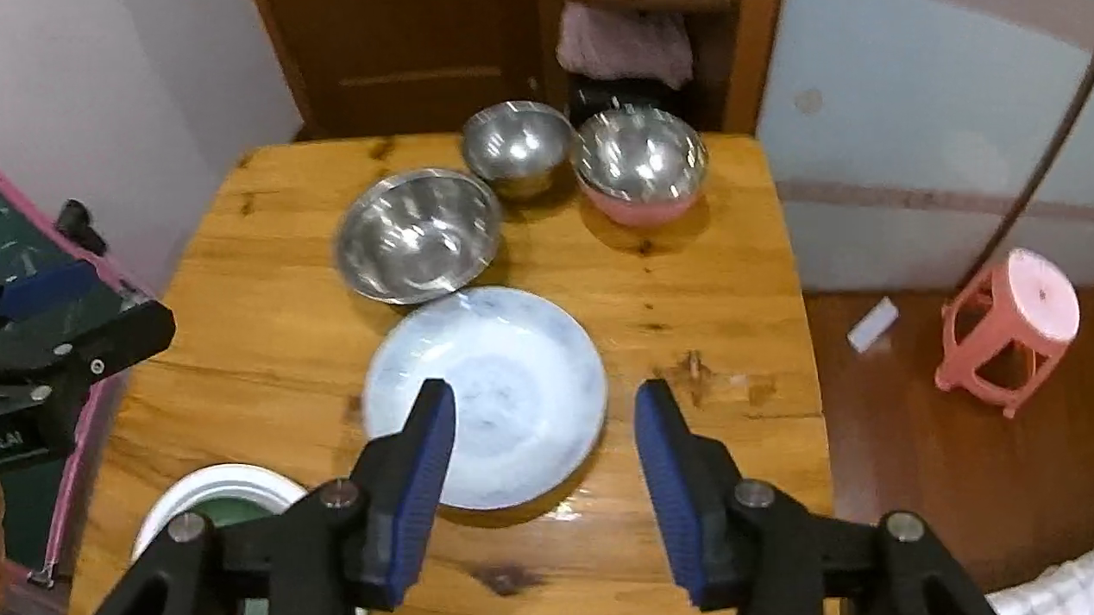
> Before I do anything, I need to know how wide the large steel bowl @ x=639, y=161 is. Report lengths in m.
Maybe 0.12 m.
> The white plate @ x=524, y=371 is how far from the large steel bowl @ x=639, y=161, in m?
Best guess: 0.23 m.
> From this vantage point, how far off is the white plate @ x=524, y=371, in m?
0.40 m.
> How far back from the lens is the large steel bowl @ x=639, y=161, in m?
Roughly 0.49 m from the viewpoint.
